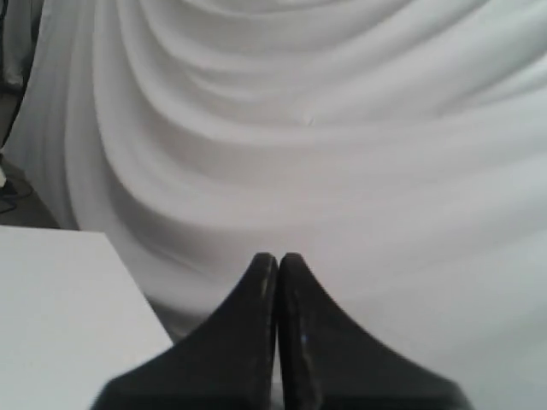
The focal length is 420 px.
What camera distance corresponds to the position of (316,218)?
0.962 metres

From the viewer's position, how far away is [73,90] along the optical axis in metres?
1.520

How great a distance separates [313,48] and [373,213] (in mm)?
464

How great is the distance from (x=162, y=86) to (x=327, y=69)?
1.661 ft

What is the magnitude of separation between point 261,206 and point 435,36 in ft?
1.790

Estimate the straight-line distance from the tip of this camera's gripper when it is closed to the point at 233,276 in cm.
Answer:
94.4

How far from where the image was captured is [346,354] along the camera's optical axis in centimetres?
6.6

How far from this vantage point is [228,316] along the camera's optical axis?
8.1 cm

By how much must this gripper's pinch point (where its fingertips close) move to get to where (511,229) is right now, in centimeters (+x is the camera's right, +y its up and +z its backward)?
(41.0, -3.7, -61.2)

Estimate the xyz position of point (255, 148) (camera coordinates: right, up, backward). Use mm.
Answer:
(-46, 105, -1093)

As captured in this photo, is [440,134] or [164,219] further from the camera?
[164,219]

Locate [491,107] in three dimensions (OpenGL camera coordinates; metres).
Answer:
(0.410, 0.153, -0.798)

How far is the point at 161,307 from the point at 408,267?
0.603m

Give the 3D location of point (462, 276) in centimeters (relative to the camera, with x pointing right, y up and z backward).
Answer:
(34.0, -15.7, -76.0)

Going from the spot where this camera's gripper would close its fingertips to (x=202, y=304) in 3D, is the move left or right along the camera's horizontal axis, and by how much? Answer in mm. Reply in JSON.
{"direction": "left", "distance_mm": 171}

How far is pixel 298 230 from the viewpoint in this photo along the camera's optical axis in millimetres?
985

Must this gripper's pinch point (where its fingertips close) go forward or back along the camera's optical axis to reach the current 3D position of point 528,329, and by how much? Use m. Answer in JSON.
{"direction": "forward", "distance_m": 0.566}

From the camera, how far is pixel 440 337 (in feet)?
2.501

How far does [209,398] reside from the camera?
50mm

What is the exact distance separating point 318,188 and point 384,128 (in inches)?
7.92

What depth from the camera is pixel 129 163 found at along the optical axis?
1256mm

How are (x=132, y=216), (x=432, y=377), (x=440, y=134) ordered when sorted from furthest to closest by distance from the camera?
1. (x=132, y=216)
2. (x=440, y=134)
3. (x=432, y=377)

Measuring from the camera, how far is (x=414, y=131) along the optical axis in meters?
0.880

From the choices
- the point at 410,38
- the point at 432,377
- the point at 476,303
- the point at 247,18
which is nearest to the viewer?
the point at 432,377

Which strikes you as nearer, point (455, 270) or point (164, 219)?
point (455, 270)

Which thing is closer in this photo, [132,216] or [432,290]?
[432,290]

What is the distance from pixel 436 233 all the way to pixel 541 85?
0.322 meters
